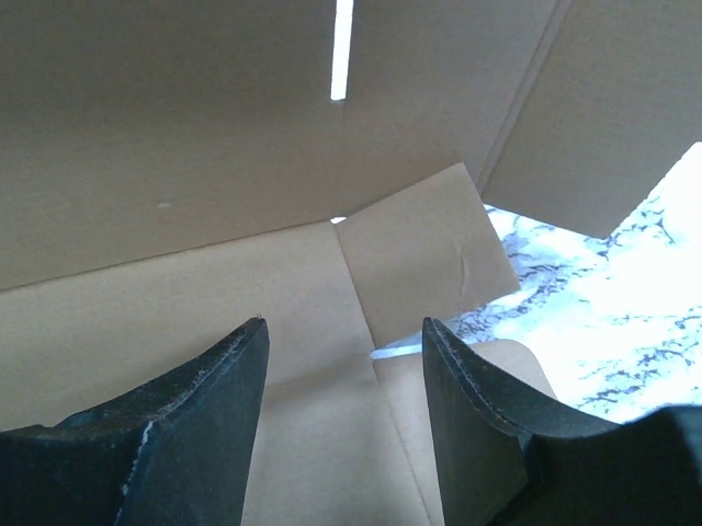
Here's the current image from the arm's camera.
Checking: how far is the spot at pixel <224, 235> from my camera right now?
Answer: 18.8 cm
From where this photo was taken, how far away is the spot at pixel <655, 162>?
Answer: 16.3 cm
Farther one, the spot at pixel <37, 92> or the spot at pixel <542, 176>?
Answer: The spot at pixel <542, 176>
